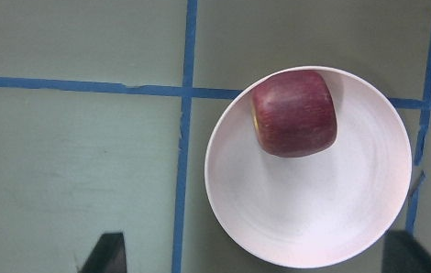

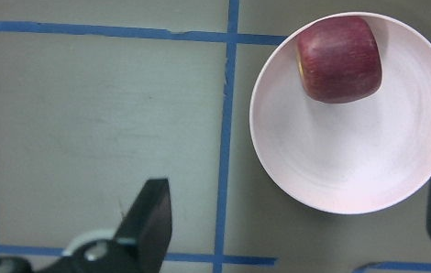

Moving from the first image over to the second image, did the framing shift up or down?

down

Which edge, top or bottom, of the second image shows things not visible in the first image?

bottom

